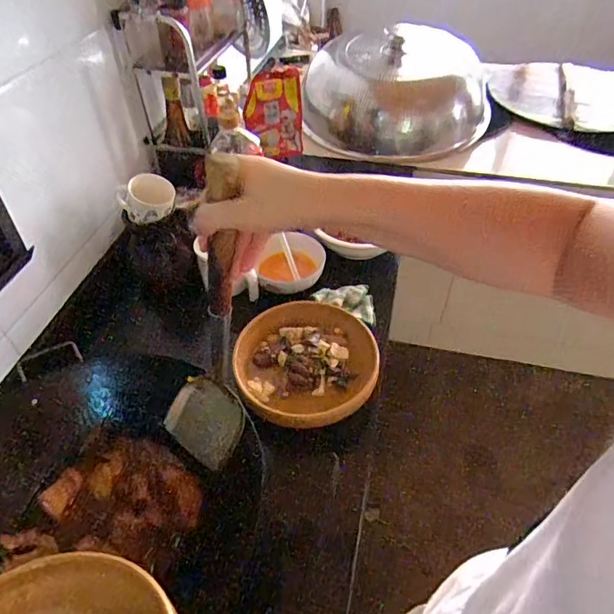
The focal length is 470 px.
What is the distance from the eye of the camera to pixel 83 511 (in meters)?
0.564

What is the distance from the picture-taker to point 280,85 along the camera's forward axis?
3.673ft

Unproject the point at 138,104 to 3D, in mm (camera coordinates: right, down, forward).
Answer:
(-347, -418, 963)

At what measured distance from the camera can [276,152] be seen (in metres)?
1.254

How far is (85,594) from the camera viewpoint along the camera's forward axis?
0.395 m

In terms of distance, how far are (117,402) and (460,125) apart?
1196 millimetres

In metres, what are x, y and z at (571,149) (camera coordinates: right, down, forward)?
(0.762, -0.452, 1.345)

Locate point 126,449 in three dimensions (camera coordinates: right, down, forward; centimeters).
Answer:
(-23.4, 18.5, 61.5)

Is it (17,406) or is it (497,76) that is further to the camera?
(497,76)

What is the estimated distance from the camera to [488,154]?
54.46 inches

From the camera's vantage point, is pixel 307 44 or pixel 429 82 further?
pixel 307 44

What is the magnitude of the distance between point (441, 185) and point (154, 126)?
0.809 metres

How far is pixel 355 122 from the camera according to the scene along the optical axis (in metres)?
1.266

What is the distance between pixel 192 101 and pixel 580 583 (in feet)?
3.286

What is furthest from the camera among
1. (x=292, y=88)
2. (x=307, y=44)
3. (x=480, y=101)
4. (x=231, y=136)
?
(x=307, y=44)

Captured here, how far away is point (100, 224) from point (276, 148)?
1.686 feet

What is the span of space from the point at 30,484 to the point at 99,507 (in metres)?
0.086

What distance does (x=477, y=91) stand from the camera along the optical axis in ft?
4.743

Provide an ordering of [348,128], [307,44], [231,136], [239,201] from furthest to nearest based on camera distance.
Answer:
[307,44] > [348,128] > [231,136] > [239,201]

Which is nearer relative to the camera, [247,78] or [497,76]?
[247,78]

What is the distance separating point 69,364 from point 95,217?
1.311ft

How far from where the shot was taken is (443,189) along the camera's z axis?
1.246ft

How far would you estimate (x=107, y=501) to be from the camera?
0.576 metres
